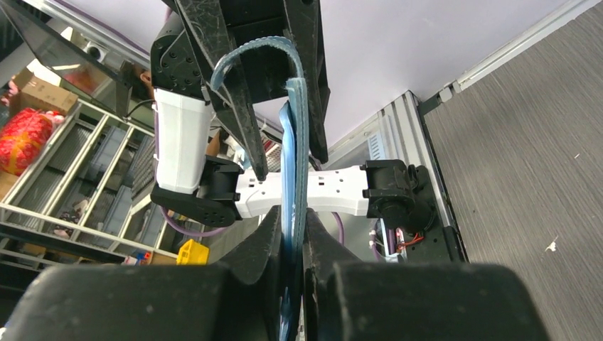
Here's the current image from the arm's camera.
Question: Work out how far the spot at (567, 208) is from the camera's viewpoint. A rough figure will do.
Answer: 37 centimetres, roughly.

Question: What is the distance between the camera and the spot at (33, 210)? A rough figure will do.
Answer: Maybe 303 centimetres.

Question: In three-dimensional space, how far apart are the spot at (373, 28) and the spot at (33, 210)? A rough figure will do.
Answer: Around 375 centimetres.

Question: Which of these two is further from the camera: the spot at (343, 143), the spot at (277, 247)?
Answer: Farther: the spot at (343, 143)

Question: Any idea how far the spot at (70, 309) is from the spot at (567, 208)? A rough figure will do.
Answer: Around 49 centimetres, point to point.

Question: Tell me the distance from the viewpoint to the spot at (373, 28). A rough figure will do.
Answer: The camera is 58 centimetres from the spot at (373, 28).

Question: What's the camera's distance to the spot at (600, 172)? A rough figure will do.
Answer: It's 36 centimetres away.

